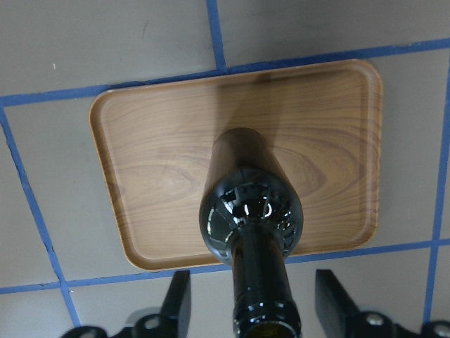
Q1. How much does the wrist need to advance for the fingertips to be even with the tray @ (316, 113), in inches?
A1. 8.2 inches or so.

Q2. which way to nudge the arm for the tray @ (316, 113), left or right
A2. Should be right.

